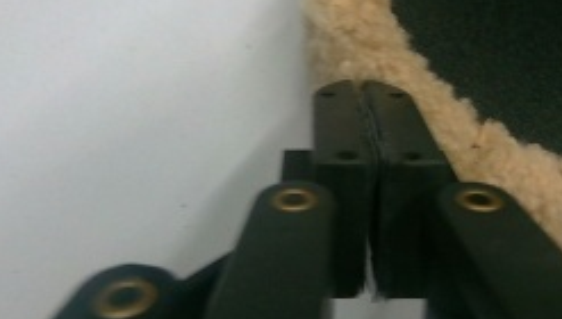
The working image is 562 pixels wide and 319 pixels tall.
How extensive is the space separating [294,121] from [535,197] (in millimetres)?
60

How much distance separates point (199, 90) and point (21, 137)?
1.68 inches

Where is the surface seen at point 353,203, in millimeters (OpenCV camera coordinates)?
(12, 7, 80)

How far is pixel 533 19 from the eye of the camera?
131mm

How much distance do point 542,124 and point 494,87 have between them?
0.046 feet

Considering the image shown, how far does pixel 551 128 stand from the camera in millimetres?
108

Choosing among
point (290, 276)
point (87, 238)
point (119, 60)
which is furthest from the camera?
point (119, 60)

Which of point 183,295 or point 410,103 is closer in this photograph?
point 183,295

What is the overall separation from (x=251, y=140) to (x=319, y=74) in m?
0.023

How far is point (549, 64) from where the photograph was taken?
12.2cm

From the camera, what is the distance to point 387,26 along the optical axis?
11.8 cm

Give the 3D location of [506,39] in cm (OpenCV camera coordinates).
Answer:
(6.0, -3.2, 12.6)

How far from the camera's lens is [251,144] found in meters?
0.123

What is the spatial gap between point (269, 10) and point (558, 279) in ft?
0.358

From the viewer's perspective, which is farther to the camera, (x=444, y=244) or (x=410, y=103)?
(x=410, y=103)

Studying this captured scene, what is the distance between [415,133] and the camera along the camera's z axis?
86 mm

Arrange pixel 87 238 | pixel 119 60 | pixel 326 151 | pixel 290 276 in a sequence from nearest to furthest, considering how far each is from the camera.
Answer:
pixel 290 276, pixel 326 151, pixel 87 238, pixel 119 60

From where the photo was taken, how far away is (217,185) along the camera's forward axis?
118 millimetres

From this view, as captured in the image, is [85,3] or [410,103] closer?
[410,103]

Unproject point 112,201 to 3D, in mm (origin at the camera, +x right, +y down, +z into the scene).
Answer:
(-38, 9, 116)

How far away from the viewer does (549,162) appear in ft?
0.324

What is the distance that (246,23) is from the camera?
0.459 ft

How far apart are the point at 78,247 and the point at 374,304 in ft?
0.213
